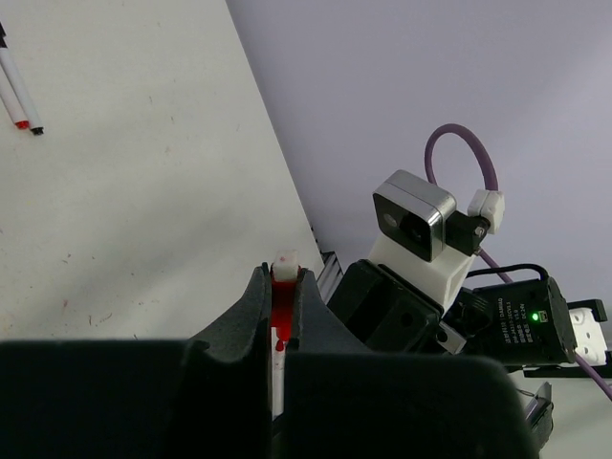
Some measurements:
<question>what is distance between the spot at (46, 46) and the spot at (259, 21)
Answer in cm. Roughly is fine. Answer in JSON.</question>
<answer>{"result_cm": 45}</answer>
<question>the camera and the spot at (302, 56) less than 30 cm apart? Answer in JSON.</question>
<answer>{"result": false}</answer>
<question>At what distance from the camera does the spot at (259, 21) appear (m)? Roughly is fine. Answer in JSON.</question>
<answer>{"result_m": 0.71}</answer>
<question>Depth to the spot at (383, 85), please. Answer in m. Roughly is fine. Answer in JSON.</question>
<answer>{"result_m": 0.69}</answer>
